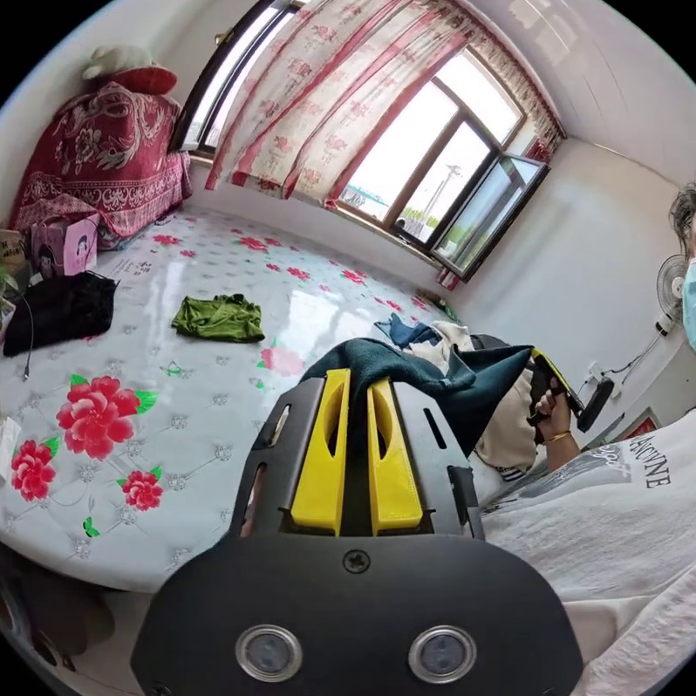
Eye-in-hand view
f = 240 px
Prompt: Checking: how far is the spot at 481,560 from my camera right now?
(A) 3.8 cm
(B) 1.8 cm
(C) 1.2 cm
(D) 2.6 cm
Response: A

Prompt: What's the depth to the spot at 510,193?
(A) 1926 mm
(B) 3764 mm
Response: A

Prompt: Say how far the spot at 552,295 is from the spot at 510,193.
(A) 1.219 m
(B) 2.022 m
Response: A

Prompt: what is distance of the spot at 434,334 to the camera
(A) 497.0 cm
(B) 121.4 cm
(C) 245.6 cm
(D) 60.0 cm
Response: B

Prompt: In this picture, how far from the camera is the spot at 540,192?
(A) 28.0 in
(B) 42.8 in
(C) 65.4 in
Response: C

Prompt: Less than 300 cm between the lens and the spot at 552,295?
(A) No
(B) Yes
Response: B

